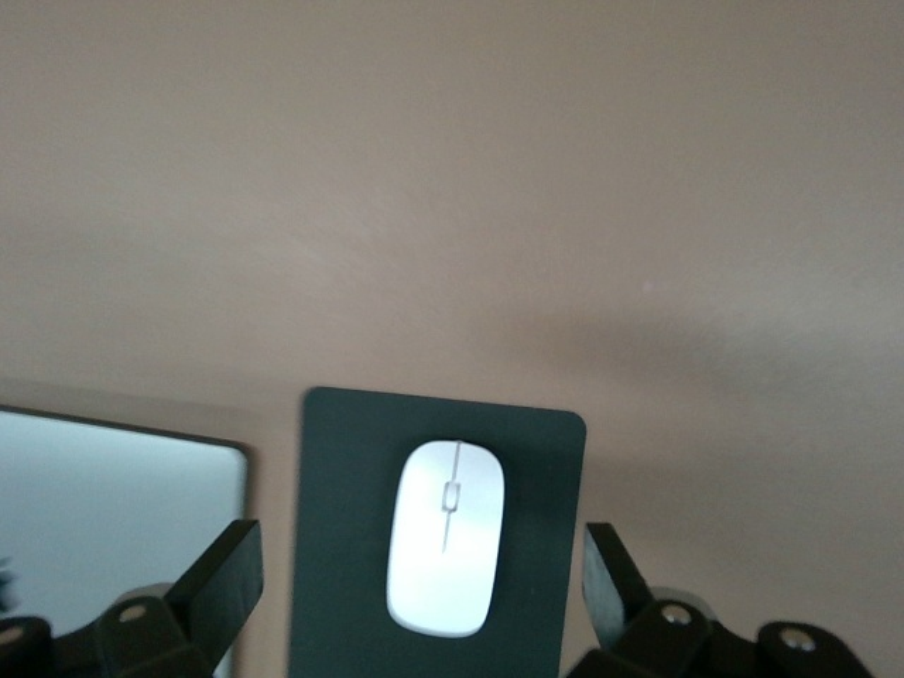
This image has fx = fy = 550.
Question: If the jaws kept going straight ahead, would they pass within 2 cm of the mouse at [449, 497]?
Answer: no

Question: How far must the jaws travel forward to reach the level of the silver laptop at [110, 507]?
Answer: about 14.9 cm

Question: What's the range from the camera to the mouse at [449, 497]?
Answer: about 29.6 cm

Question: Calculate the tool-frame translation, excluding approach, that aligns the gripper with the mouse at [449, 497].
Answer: 0.7 cm right and 3.2 cm down

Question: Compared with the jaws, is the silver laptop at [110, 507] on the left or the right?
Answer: left

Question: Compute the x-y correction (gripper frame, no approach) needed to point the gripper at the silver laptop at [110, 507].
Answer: 19.2 cm left and 4.6 cm down

